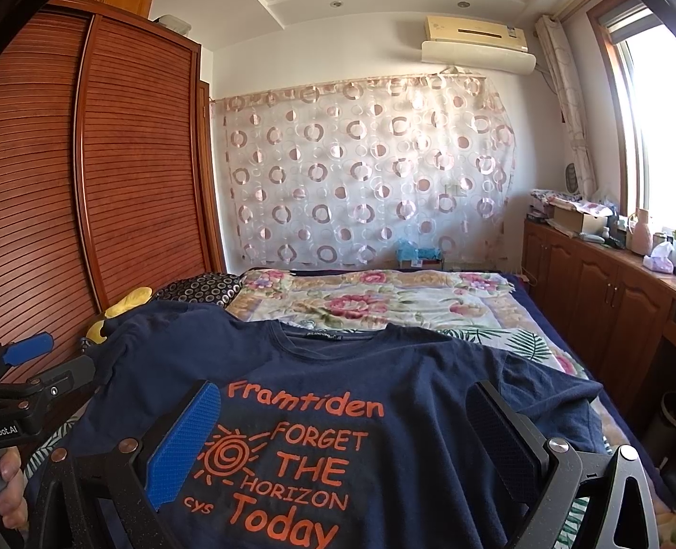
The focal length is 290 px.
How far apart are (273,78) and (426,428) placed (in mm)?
2527

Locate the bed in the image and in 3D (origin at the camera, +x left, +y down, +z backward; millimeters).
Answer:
(392,298), at (-227, 100, -1228)

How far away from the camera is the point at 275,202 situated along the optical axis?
225.5 cm

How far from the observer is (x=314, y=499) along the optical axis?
0.18 meters

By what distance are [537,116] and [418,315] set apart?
1.90 meters

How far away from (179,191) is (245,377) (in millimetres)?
1224

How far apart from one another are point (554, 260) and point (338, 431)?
1815mm

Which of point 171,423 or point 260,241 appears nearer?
point 171,423

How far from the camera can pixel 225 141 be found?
7.111 feet

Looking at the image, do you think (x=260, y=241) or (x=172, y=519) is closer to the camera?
(x=172, y=519)

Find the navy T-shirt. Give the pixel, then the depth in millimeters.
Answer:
(392,370), 325 millimeters

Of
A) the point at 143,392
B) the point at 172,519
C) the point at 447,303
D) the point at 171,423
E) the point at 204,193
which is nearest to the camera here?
the point at 171,423

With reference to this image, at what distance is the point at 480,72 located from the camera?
165.0cm

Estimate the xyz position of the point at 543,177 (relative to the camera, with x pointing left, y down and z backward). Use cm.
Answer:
(-150.4, -75.7, -175.2)

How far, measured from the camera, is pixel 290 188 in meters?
2.20

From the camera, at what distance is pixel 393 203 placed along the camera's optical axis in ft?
6.87

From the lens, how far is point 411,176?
200.9cm

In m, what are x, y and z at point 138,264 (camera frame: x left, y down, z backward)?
(0.795, -0.059, -0.999)

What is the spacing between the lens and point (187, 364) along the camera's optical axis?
1.160ft
